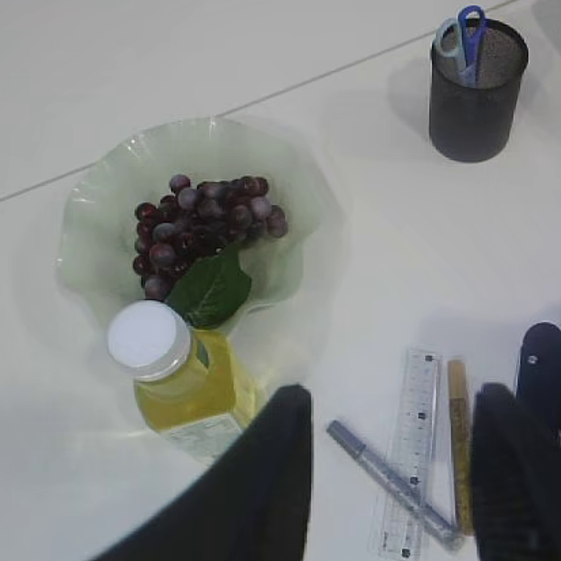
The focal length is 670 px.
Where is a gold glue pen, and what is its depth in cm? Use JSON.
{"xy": [459, 446], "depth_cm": 51.4}
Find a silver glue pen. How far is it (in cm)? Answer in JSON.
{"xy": [391, 485], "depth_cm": 50.1}
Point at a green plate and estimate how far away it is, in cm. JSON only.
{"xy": [298, 203], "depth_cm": 58.6}
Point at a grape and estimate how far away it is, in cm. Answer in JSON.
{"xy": [208, 216], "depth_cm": 53.7}
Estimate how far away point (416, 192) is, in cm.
62.9
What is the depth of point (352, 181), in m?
0.64
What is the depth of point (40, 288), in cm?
60.1
